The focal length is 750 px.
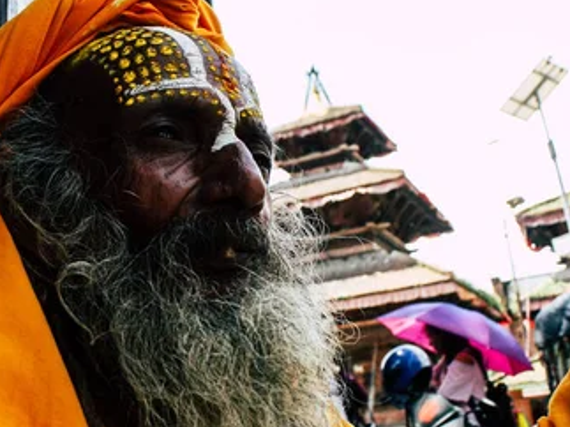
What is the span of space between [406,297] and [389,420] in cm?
280

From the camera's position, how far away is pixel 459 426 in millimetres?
4741

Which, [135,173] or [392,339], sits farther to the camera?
[392,339]

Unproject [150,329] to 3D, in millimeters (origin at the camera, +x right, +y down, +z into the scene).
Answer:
(-239, 206, 1316)

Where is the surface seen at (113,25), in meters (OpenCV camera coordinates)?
(-0.38, -0.42, 1.63)

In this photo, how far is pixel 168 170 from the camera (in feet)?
4.71

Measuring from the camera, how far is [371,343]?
17807 mm

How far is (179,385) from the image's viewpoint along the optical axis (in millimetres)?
1280

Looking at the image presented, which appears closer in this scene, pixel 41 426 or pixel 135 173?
pixel 41 426

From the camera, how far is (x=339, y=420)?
1.60 metres

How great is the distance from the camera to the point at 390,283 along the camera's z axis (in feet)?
61.0

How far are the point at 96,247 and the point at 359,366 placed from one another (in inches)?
700

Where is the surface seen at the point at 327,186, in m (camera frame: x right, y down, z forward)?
(1.22, -0.81, 22.22)

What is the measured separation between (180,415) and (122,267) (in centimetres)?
29

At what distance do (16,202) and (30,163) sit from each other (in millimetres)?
96

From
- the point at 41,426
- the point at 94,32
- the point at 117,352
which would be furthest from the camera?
the point at 94,32

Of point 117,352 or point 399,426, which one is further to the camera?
point 399,426

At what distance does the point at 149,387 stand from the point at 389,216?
21.1 m

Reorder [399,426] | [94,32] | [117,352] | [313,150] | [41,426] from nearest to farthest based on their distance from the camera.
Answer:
[41,426], [117,352], [94,32], [399,426], [313,150]

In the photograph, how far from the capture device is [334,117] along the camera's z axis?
75.7 ft

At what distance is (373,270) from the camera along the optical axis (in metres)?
20.2

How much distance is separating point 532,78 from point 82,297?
24756mm

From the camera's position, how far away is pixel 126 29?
1604 millimetres
